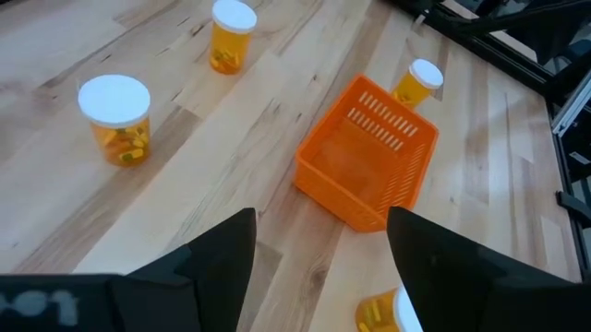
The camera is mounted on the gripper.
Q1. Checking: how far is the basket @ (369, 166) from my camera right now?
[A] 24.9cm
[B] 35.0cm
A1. [B]

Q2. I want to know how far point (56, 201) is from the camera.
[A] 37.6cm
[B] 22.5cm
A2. [B]

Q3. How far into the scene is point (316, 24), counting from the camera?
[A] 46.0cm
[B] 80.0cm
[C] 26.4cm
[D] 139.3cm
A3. [A]

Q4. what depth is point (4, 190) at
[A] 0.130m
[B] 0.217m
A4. [B]

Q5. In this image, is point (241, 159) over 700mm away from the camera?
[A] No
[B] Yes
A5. [A]

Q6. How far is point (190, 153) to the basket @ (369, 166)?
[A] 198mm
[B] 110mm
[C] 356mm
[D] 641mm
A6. [A]

